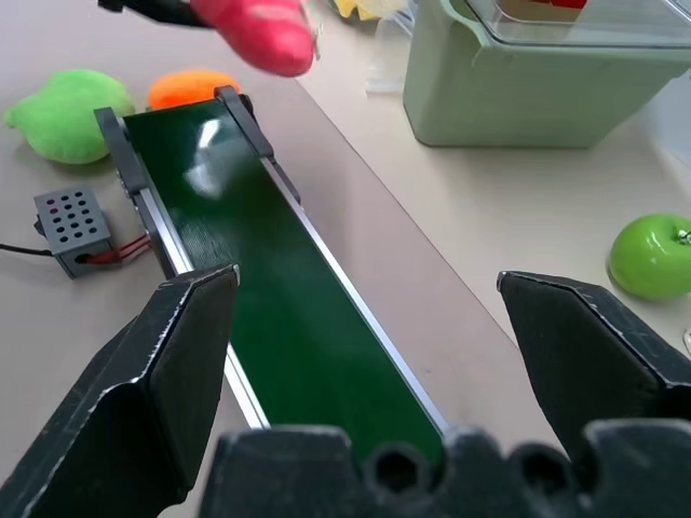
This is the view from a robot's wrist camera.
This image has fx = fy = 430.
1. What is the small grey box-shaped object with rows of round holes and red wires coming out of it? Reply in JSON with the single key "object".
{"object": "small electrical enclosure"}
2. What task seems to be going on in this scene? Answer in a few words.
Sorting toys with a conveyor
3. Answer this for the image: the point at 46,232 closer to the camera than the point at 17,125? Write 1 for yes and 0 for no.
1
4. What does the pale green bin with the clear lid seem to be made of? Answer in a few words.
Plastic
5. So how far away from us is the point at 646,291 in this picture?
36.2 cm
